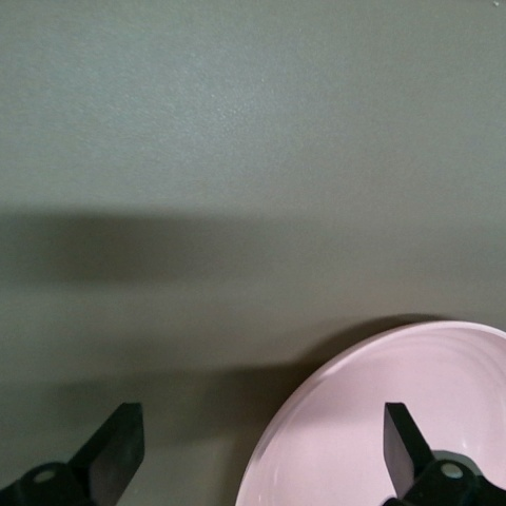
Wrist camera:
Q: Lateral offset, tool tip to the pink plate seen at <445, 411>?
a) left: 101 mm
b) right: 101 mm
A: b
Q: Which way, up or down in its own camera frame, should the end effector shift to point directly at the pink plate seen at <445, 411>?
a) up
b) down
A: b
